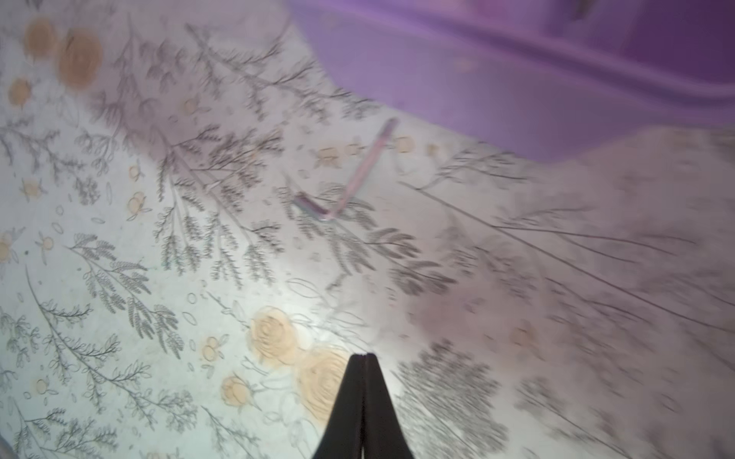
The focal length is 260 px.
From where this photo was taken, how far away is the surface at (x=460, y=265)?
5.2 in.
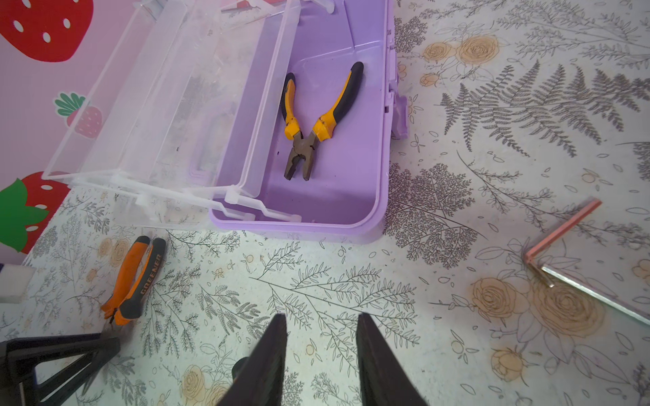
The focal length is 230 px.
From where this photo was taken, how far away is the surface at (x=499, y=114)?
8.5 in.
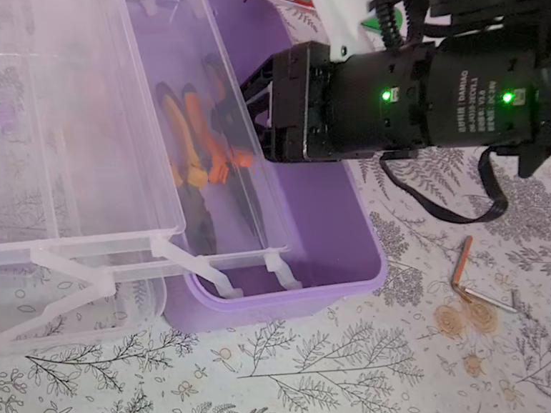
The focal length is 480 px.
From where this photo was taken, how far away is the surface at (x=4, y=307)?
11.2 in.
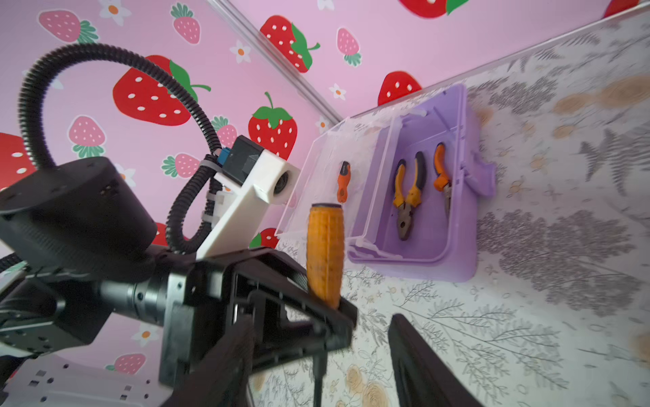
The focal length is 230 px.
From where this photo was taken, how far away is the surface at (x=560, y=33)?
13.8 in.
